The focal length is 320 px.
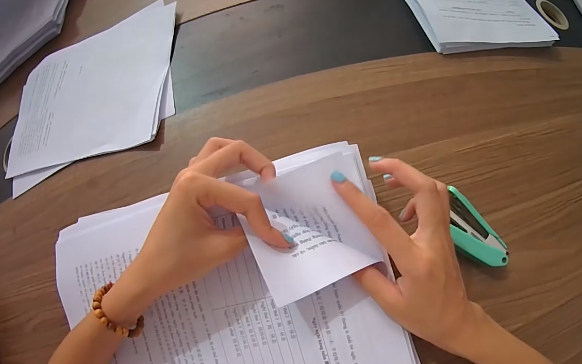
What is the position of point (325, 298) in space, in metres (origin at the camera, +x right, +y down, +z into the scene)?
(0.024, 0.083, 0.216)

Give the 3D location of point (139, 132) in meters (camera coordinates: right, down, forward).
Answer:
(-0.168, -0.058, 0.324)

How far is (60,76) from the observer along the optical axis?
381 millimetres

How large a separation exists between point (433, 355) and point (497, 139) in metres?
0.236

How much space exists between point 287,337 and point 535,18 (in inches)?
20.50

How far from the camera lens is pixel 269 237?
0.667ft

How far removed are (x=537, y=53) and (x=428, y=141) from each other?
0.811 feet

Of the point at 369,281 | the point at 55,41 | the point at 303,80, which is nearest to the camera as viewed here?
the point at 369,281

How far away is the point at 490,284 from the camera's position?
0.830ft

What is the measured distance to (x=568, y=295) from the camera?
0.766ft

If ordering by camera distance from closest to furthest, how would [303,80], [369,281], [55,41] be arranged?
[369,281]
[303,80]
[55,41]

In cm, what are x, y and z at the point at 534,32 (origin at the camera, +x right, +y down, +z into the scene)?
(32.6, -22.2, 30.8)

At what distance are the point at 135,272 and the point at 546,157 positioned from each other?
0.418 m

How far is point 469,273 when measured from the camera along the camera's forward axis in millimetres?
263

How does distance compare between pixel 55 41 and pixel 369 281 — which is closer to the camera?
pixel 369 281

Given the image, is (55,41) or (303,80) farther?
(55,41)

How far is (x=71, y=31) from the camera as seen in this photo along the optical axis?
414 mm

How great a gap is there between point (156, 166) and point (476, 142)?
0.341m

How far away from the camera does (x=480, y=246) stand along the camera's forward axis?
24.8cm

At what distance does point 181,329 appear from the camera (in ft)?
0.724

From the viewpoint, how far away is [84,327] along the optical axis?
18.1 centimetres

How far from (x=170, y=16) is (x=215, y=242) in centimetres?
33.9
